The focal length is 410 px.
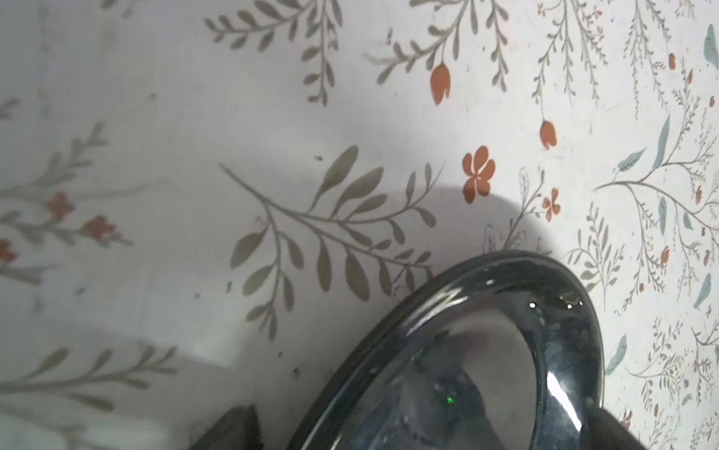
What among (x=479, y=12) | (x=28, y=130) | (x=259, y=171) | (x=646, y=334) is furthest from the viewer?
(x=646, y=334)

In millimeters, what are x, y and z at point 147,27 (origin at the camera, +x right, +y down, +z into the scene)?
(-38, -34, 79)

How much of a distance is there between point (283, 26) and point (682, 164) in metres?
0.24

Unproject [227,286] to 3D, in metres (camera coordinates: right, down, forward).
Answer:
(-0.028, 0.012, 0.096)

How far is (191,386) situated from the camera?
0.318 ft

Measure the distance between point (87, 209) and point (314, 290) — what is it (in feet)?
0.16

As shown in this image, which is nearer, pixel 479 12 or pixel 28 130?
pixel 28 130

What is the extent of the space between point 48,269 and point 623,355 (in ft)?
0.81

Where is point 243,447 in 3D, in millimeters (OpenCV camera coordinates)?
(-23, 43, 93)

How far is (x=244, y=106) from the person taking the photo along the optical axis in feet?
0.30

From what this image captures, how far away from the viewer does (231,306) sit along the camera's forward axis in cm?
9.8

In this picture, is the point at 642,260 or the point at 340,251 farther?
the point at 642,260

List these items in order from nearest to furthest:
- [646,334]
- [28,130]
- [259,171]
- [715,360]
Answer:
1. [28,130]
2. [259,171]
3. [646,334]
4. [715,360]

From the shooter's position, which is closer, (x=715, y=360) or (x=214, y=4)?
(x=214, y=4)

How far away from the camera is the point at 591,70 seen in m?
0.15

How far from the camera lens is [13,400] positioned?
0.08 m

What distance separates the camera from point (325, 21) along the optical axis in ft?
0.31

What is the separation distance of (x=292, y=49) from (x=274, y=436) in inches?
3.42

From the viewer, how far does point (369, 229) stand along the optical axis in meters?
0.11

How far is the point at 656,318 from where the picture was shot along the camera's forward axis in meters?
0.23

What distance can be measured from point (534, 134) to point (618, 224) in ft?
0.28

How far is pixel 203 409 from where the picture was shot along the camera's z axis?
0.326 ft

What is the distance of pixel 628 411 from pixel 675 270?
3.38 inches
